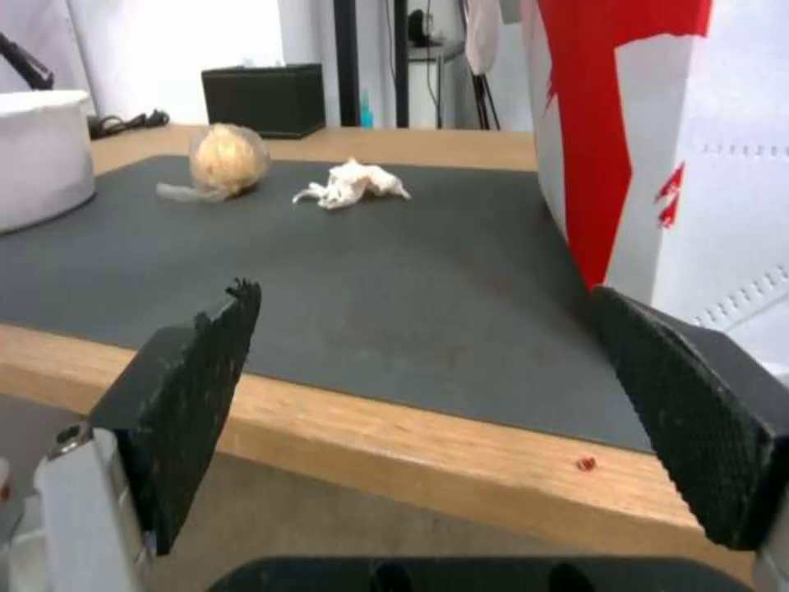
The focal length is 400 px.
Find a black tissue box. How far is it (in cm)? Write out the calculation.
Position in the image: (275, 101)
Opposite edges: (206, 105), (323, 100)
Apparent size = √((323 − 206)² + (105 − 100)²) = 117 px
True size ≈ 22.9 cm
Distance = focal length × true size ÷ apparent size = 400 × 22.9 ÷ 117 = 78.3 cm
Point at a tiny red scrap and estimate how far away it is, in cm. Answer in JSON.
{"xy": [588, 463], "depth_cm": 19.6}
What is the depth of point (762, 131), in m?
0.183
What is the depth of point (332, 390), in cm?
24.0
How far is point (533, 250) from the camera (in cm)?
37.0
